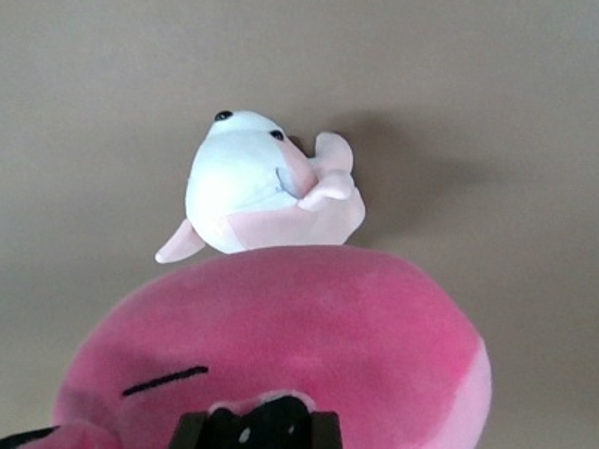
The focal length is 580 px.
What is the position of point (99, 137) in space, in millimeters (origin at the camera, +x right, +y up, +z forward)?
(-228, 98, 655)

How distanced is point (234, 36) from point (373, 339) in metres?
0.45

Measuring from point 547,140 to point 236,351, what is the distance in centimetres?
39.4

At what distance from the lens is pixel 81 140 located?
0.67 m

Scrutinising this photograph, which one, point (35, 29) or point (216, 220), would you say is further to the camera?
point (35, 29)

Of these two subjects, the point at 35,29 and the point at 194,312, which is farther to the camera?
the point at 35,29

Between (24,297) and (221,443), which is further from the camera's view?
(24,297)

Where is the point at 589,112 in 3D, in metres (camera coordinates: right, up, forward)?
(0.234, 0.090, 0.465)

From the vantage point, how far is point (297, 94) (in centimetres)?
55.4

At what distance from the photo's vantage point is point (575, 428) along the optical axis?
1.789 feet

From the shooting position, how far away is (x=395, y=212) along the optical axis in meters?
0.55

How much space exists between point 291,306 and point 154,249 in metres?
0.51

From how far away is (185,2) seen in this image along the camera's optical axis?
0.57m

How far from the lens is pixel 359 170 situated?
55.2cm

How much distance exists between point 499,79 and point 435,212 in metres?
0.13

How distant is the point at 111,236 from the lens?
0.69m

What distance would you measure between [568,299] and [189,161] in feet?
1.30

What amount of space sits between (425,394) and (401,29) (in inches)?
15.69

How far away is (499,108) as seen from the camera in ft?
1.61

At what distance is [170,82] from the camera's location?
0.60m

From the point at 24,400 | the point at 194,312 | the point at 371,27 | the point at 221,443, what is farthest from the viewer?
the point at 24,400

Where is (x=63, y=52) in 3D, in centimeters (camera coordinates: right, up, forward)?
(-26.3, 19.1, 64.0)

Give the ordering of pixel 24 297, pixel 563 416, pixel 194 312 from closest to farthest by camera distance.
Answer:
pixel 194 312, pixel 563 416, pixel 24 297
